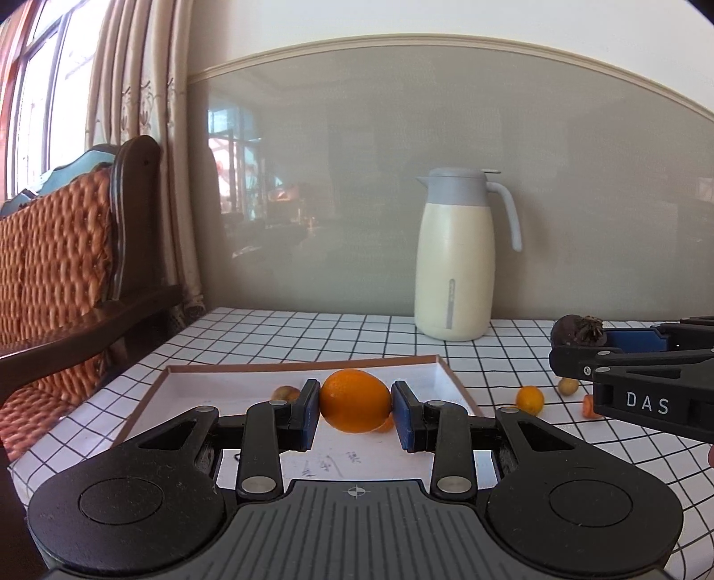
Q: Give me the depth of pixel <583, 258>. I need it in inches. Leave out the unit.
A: 22.6
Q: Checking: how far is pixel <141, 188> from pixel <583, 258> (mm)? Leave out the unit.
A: 936
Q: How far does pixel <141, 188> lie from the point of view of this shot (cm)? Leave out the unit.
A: 56.4
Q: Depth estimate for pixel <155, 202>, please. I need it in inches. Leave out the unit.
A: 24.4
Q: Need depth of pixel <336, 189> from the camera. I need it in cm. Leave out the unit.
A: 62.8
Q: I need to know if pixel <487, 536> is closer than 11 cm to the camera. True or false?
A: True
